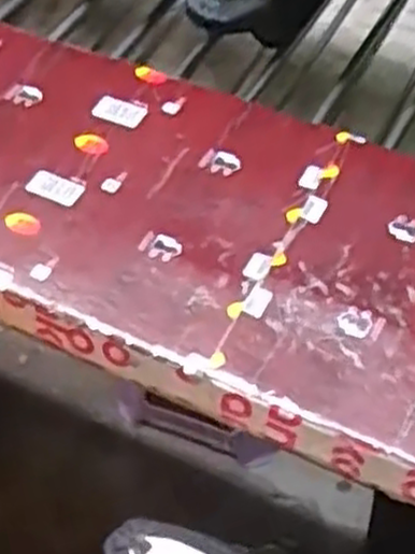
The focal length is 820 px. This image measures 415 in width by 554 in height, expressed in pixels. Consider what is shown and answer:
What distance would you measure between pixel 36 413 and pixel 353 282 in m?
0.86

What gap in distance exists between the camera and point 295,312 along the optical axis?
54.3 centimetres

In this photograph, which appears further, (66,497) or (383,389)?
(66,497)

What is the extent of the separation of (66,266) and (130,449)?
750 millimetres

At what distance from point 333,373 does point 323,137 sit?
0.727 feet

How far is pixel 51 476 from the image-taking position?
122.0 cm

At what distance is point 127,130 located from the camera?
2.200ft

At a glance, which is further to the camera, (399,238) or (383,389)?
(399,238)

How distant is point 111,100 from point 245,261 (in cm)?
19.5

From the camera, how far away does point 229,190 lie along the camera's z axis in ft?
2.03

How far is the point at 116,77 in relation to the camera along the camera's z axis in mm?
704

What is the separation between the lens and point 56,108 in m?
0.68

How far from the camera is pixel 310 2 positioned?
799 millimetres

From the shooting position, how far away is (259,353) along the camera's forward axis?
522 mm

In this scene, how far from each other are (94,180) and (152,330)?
149 millimetres

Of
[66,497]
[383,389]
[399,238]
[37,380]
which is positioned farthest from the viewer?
[37,380]

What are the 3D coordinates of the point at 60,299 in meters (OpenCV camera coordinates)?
(-0.099, 0.015, 0.553)

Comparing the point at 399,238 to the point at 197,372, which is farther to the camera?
the point at 399,238

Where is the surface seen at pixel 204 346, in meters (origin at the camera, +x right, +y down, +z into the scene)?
(-0.002, 0.045, 0.524)

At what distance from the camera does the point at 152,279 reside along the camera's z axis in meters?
0.56

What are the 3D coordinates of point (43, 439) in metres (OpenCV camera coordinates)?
(-0.258, 0.253, 1.259)

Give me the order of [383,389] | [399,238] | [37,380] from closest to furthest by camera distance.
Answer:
[383,389], [399,238], [37,380]

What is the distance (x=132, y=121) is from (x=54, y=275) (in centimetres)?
16.6
